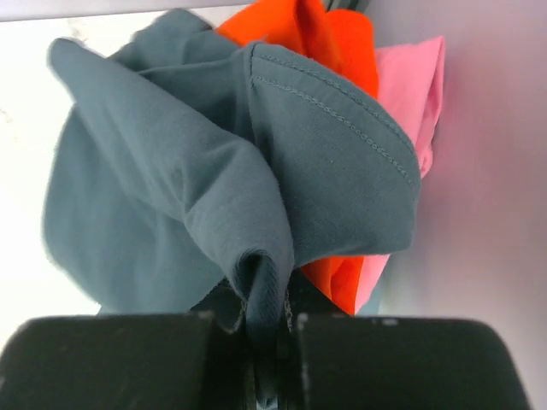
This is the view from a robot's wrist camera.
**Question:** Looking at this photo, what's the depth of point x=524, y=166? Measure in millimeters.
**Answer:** approximately 137 millimeters

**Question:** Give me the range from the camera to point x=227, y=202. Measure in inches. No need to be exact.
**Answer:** approximately 4 inches

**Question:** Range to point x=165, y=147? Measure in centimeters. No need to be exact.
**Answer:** approximately 12 centimeters

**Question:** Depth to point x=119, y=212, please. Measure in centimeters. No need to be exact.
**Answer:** approximately 18 centimeters

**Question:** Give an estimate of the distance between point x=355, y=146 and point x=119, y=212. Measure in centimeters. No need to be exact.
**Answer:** approximately 13 centimeters

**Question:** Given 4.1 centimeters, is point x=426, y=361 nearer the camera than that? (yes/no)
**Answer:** yes

